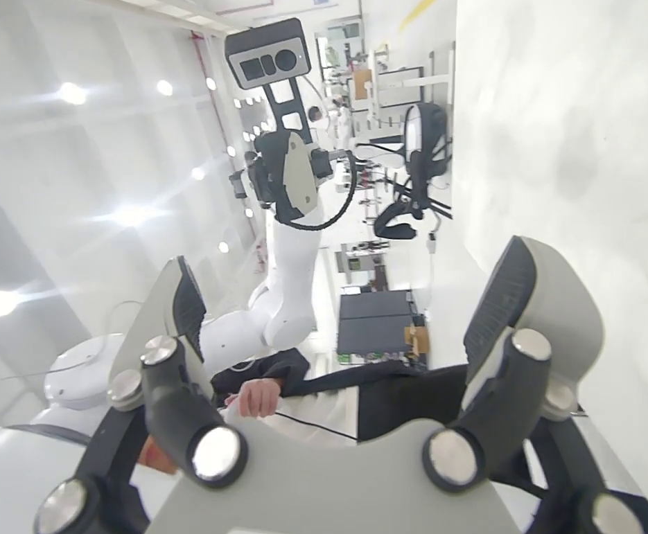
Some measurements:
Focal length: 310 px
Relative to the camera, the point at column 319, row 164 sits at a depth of 24.1 centimeters.
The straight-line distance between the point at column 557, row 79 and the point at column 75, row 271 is 521.9 centimeters.
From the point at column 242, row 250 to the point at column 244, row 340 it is 663.1 centimeters.
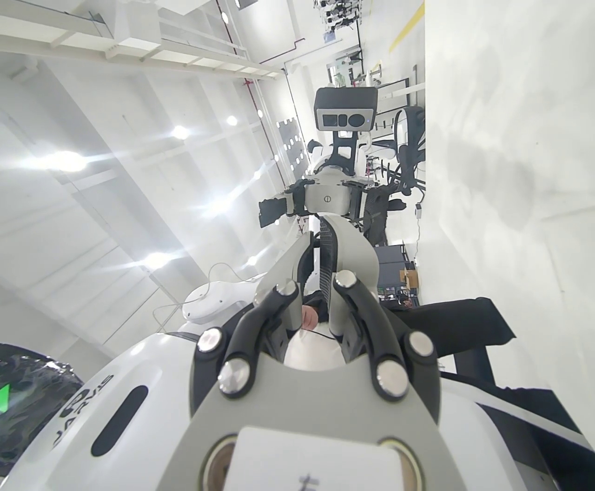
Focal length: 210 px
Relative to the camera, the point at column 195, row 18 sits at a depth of 459.3 centimeters.
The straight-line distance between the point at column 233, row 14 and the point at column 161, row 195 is 527.5 centimeters.
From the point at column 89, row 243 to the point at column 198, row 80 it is 408.4 centimeters.
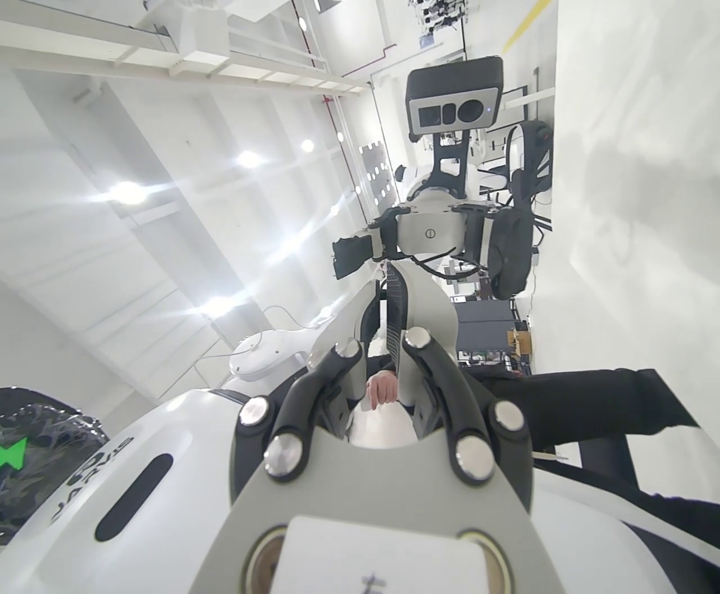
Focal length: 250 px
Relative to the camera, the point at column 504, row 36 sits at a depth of 316.6 centimeters.
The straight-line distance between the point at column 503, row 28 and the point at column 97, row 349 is 665.8 centimeters.
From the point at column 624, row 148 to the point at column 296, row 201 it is 579.6 centimeters.
